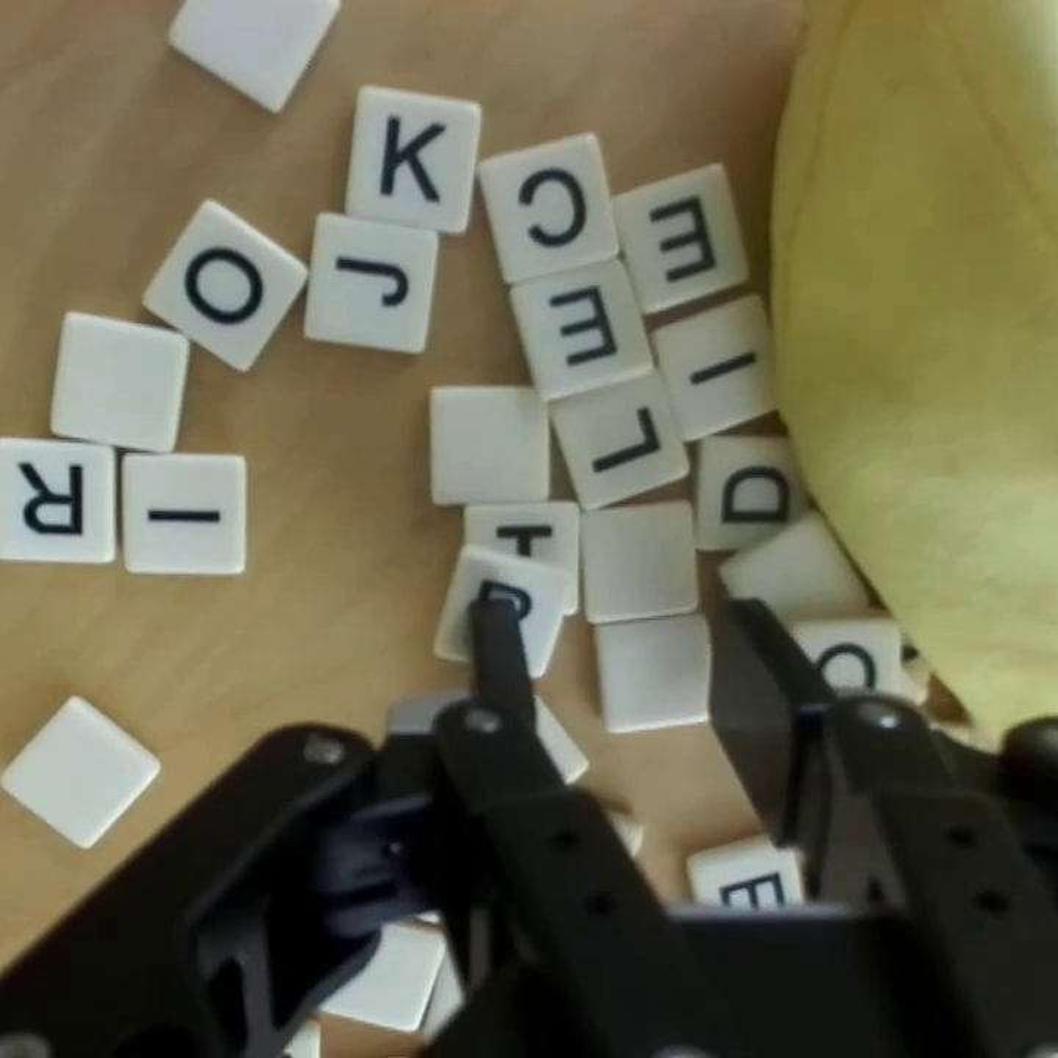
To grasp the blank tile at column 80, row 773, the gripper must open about 1.9 cm.
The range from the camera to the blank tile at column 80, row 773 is 17.9 cm.
